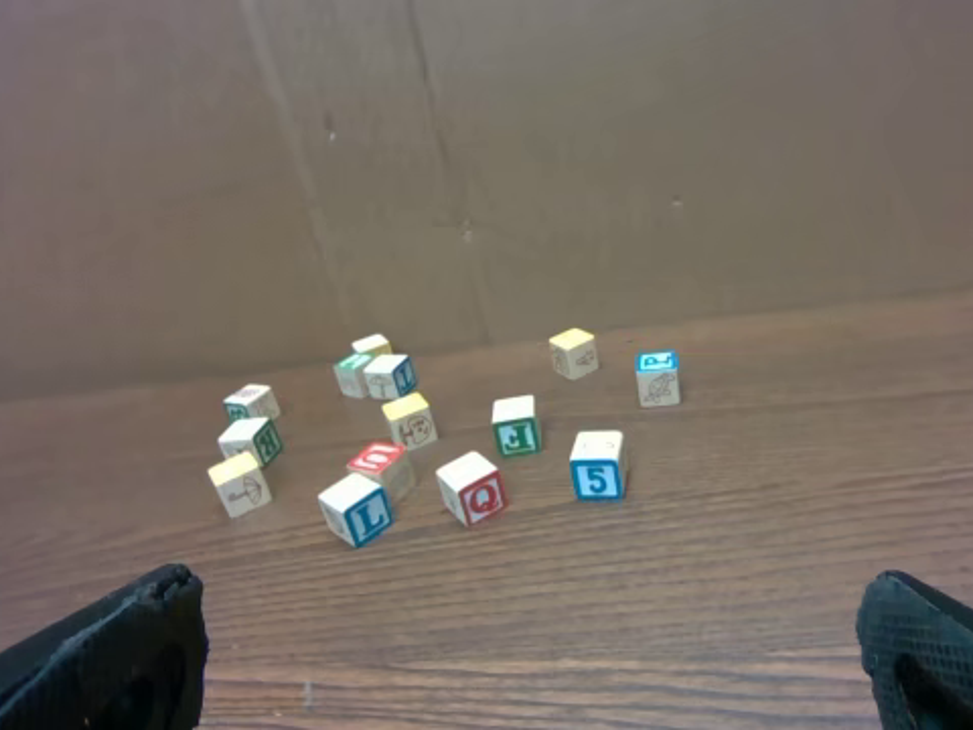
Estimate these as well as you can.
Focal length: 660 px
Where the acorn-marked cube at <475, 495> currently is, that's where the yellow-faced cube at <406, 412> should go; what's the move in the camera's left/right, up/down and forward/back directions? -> 0.061m to the right, 0.044m down, 0.089m back
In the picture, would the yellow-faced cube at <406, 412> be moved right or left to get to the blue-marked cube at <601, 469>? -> right
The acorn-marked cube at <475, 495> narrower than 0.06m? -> yes
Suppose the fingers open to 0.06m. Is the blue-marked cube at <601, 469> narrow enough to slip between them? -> yes
